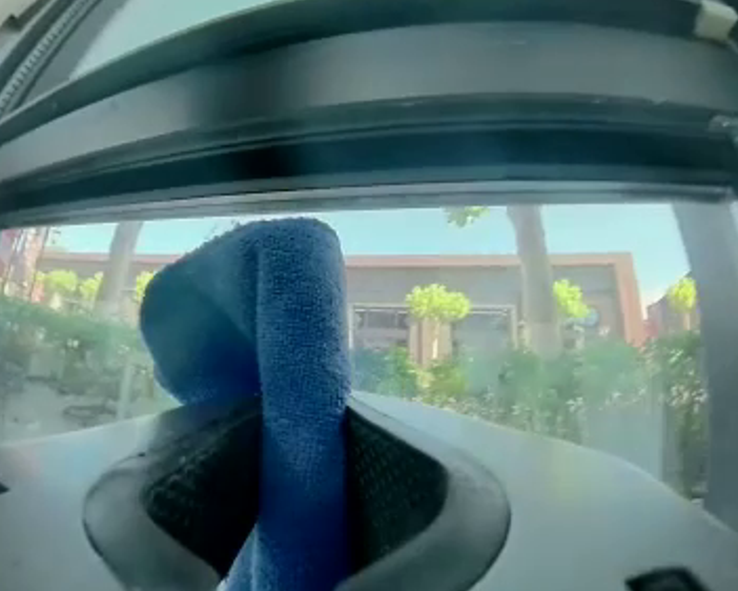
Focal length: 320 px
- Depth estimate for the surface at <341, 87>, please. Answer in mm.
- I'd say 142mm.
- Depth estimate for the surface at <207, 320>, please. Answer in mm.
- I'd say 106mm.
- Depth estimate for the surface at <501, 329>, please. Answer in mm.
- I'd say 226mm.
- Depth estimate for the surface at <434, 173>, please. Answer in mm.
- I'd say 195mm.
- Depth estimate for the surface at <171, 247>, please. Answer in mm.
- I'd say 256mm.
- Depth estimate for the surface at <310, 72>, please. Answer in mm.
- I'd say 147mm.
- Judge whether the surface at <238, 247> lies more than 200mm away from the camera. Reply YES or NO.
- NO
